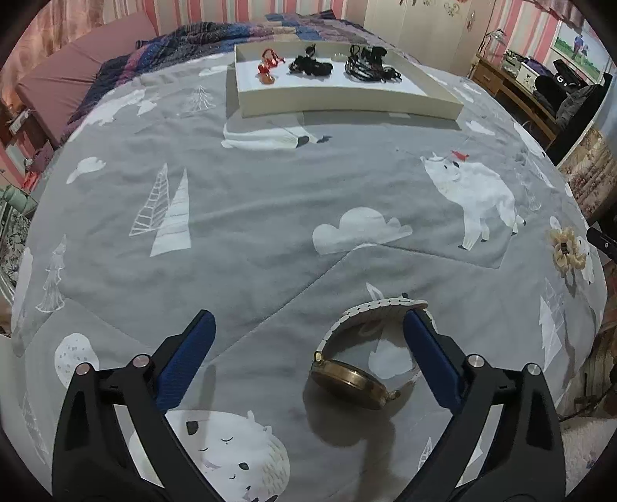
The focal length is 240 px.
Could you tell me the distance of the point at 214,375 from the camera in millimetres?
120

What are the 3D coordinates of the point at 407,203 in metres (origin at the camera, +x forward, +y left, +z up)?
(0.192, -0.085, 0.037)

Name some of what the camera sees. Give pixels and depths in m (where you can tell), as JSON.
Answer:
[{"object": "gold-faced watch", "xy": [353, 377], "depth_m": 0.094}, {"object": "shallow white tray", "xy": [347, 102], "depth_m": 0.242}, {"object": "scrunchie", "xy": [567, 249]}]

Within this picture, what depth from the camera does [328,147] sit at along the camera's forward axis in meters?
0.215

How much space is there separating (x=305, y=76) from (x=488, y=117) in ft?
1.251

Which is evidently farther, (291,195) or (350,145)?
(350,145)

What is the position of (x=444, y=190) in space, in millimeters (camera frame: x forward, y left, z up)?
(205, -135, 55)

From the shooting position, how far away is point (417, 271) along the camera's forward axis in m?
0.163

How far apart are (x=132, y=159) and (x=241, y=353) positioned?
22.7cm

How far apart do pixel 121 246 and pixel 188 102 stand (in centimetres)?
21.7

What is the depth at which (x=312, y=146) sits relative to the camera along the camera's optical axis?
0.702ft

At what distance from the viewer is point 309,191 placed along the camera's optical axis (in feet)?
0.615

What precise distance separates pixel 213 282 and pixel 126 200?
125mm

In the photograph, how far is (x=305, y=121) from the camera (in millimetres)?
234

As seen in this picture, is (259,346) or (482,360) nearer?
(482,360)

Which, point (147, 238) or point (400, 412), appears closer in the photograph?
point (400, 412)

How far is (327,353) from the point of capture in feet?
0.436

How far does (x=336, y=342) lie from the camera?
13.7 centimetres
